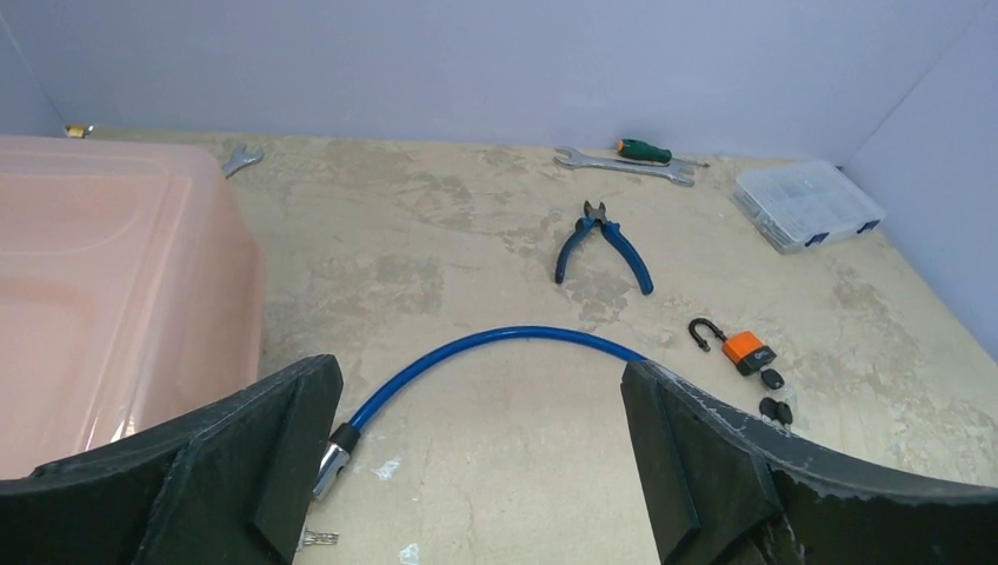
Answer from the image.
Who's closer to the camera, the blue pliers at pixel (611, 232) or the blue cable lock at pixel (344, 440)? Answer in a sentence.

The blue pliers at pixel (611, 232) and the blue cable lock at pixel (344, 440) differ in depth, and the closer of them is the blue cable lock.

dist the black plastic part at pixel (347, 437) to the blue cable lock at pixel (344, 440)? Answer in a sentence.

The vector from the black plastic part at pixel (347, 437) to the blue cable lock at pixel (344, 440) has a length of 4 mm.

